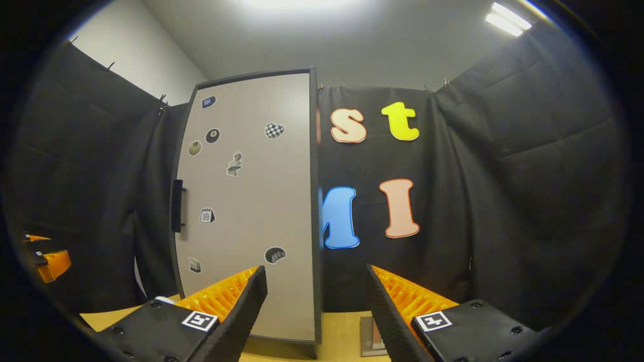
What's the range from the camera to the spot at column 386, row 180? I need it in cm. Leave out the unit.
96.3
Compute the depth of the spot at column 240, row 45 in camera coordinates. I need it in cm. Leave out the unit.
172.7
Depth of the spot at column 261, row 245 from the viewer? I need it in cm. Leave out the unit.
41.5
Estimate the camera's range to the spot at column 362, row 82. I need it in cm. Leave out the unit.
249.4
